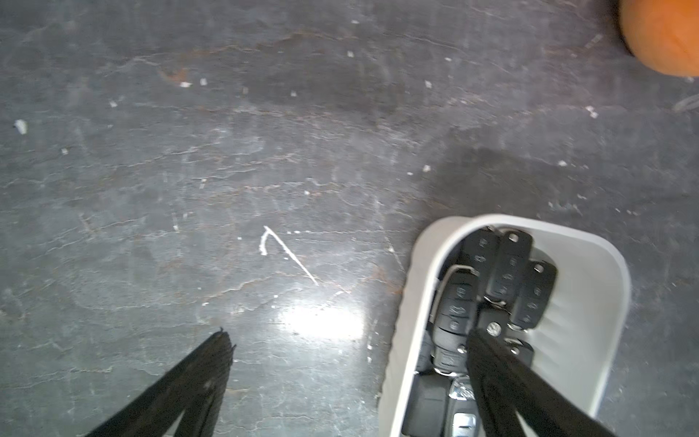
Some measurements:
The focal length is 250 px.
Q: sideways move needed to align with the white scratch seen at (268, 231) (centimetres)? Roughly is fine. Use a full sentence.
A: With respect to the gripper tips, the lateral displacement of the white scratch seen at (268, 231) is 7 centimetres left.
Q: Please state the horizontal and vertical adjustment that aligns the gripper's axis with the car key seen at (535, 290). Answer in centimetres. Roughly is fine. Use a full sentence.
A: To center the car key seen at (535, 290) on the tool axis, the gripper moves 17 centimetres right and 8 centimetres down.
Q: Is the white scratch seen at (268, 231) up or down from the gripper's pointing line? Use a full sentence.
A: In the gripper's own frame, the vertical direction toward the white scratch seen at (268, 231) is down.
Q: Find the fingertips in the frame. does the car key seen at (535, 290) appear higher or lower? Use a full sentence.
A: In the frame, the car key seen at (535, 290) appears higher than the fingertips.
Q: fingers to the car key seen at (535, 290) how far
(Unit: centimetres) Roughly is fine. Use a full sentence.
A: The car key seen at (535, 290) sits 22 centimetres from the gripper's fingertips.
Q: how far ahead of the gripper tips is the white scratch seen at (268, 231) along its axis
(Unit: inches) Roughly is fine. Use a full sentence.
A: In the pointing direction, the distance still to close between the jaws and the white scratch seen at (268, 231) is 5 inches.
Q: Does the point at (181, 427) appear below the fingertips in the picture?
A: Yes.
